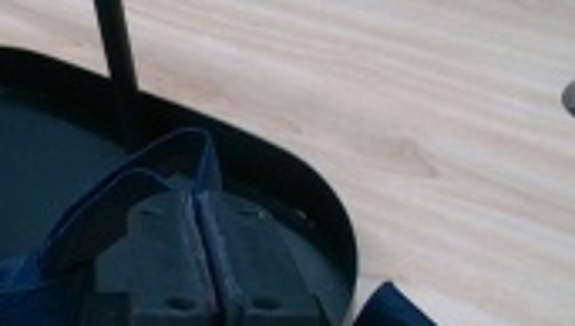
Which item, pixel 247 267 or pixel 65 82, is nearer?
pixel 247 267

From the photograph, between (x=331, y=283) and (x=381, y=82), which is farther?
(x=381, y=82)

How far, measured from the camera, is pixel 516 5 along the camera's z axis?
0.446 metres

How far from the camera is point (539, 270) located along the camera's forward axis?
0.294 metres

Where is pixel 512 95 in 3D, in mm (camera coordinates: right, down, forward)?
(103, -31, 380)

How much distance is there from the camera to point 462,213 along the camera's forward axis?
0.318m

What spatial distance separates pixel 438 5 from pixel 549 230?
18.4 cm

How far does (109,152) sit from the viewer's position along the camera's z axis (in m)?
0.353

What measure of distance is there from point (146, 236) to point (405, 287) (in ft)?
0.665

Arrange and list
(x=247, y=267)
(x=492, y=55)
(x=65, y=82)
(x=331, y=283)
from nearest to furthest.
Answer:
(x=247, y=267)
(x=331, y=283)
(x=65, y=82)
(x=492, y=55)

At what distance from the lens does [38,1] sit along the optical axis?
494mm

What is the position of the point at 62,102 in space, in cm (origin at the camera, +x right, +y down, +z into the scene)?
(-12.1, -3.3, 38.2)

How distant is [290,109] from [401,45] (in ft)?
0.260

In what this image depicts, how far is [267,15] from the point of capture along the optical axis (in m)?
0.456

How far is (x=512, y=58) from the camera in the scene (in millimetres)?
405

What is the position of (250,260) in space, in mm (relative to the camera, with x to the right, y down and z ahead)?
(-5, 12, 91)

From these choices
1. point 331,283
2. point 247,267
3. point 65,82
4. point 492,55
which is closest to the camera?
point 247,267

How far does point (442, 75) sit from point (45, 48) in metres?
0.232

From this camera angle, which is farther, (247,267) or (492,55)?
(492,55)

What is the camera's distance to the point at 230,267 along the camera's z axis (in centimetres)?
8.8

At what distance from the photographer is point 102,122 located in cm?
36.6

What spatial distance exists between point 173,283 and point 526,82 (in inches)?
13.13

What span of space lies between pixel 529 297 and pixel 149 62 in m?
0.242
